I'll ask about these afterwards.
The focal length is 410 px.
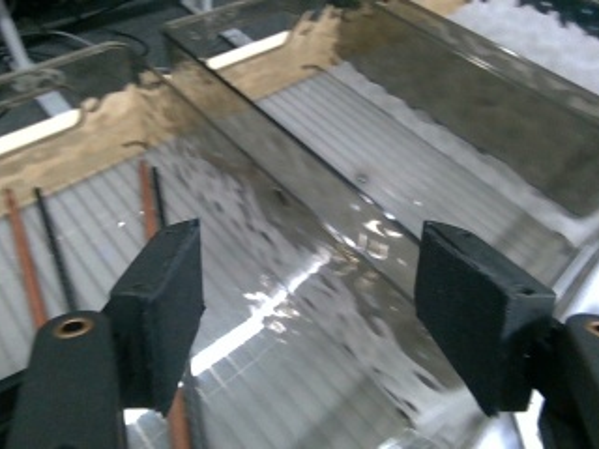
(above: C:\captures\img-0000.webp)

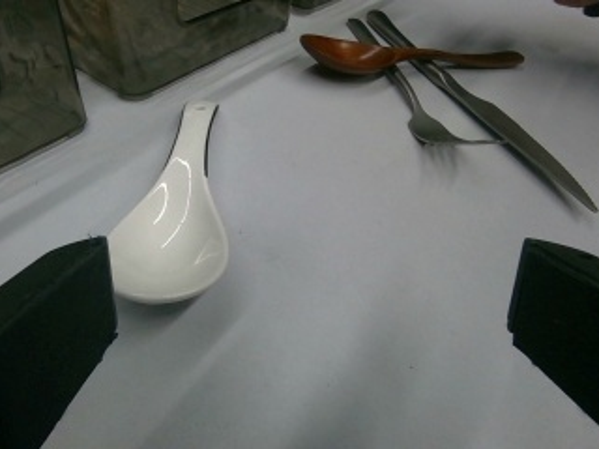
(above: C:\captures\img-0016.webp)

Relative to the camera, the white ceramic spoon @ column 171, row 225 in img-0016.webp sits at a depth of 0.149m.
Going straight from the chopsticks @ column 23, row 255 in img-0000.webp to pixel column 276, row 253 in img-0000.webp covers 0.142m.
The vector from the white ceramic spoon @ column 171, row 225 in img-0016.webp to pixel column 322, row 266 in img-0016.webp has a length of 0.061m.
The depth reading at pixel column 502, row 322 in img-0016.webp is 0.161m.
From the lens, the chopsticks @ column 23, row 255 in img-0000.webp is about 0.218m away.
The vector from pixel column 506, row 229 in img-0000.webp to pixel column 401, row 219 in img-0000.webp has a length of 0.073m.
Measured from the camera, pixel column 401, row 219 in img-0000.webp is 0.277m away.
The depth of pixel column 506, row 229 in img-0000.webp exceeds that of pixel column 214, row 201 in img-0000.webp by 0.040m.
